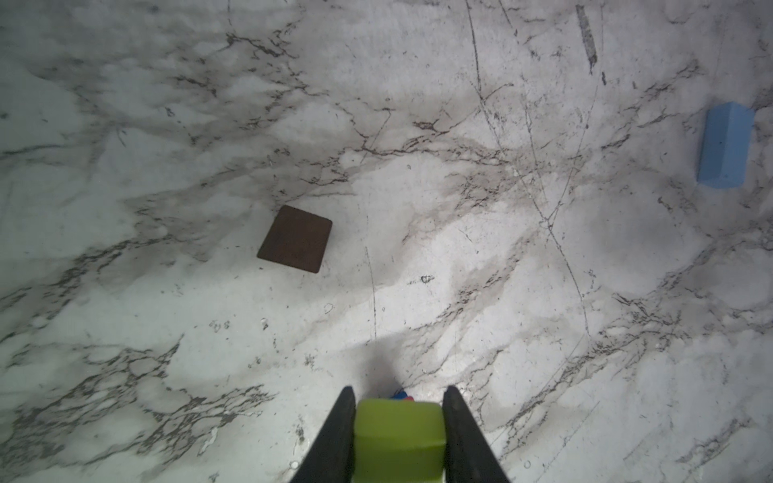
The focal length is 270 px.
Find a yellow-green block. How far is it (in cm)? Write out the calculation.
Location: (398, 428)
Opposite edges: (354, 440), (445, 441)
Apparent size = sqrt((445 - 354)^2 + (441 - 440)^2) = 91 px
Physical size: about 2.5 cm
Depth = focal length * physical size / apparent size = 270 * 2.5 / 91 = 7.4 cm
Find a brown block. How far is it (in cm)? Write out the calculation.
Location: (294, 245)
Opposite edges: (268, 230), (325, 247)
Apparent size = sqrt((325 - 268)^2 + (247 - 230)^2) = 59 px
Physical size: about 3.0 cm
Depth = focal length * physical size / apparent size = 270 * 3.0 / 59 = 13.7 cm
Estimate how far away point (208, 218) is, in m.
0.146
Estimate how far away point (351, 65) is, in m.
0.161
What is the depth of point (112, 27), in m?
0.134
